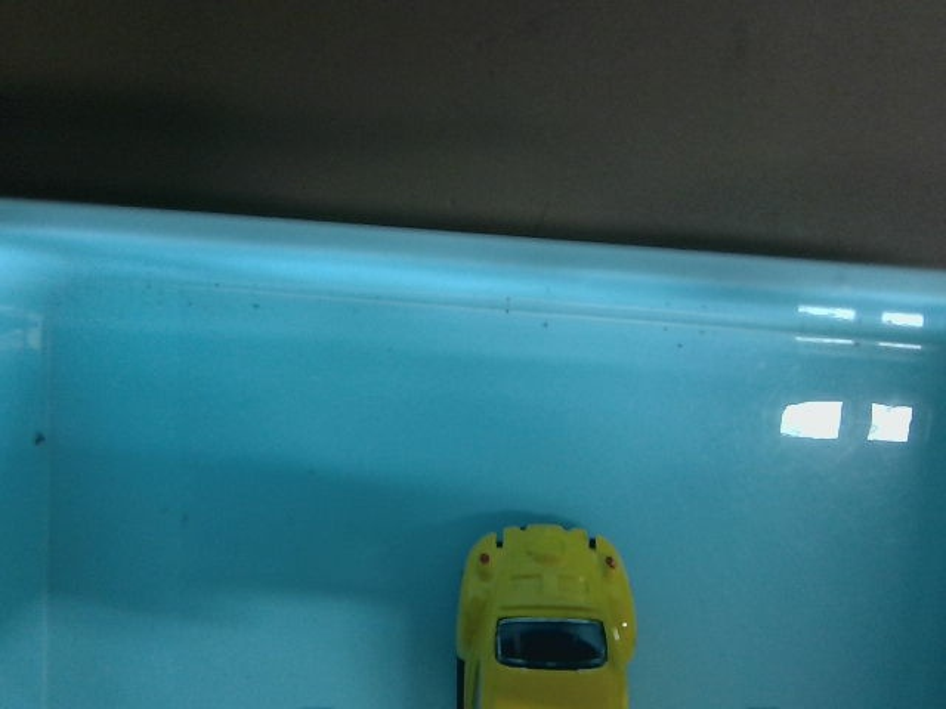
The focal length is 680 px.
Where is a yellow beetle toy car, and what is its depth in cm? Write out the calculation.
Position in the image: (547, 624)
Opposite edges: (458, 616), (634, 616)
Apparent span = 634 − 458 = 176 px
Real span ≈ 4.4 cm
Distance from the camera = focal length × real span / apparent span = 680 × 4.4 / 176 = 17.0 cm
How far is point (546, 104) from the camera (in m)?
0.19
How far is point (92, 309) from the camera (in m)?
0.20
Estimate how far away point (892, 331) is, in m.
0.19
